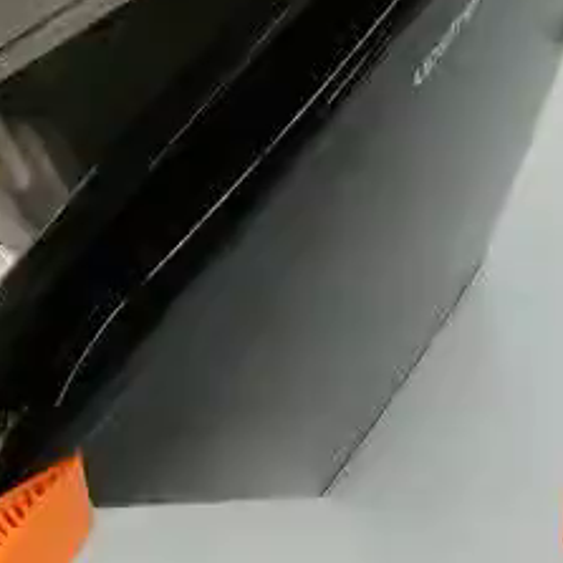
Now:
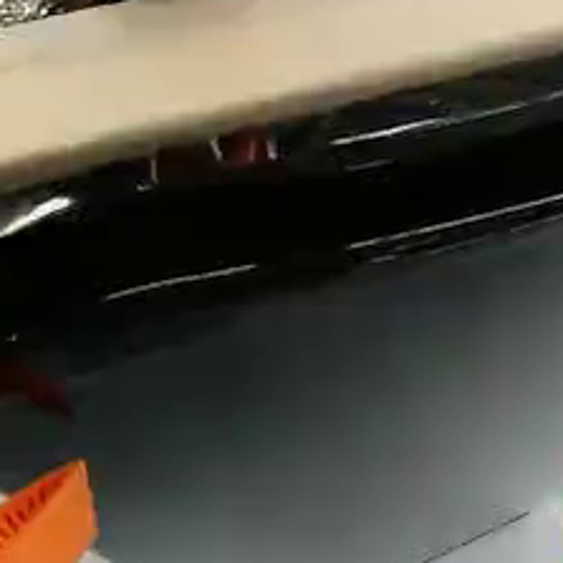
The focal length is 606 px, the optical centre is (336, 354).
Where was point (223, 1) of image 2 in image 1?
out of view
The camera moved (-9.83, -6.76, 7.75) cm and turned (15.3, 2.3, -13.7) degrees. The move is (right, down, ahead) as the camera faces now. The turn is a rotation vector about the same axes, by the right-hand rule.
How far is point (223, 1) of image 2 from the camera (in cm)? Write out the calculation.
Match in image 1: out of view, so can't triangulate
Depth ~ 16.5 cm
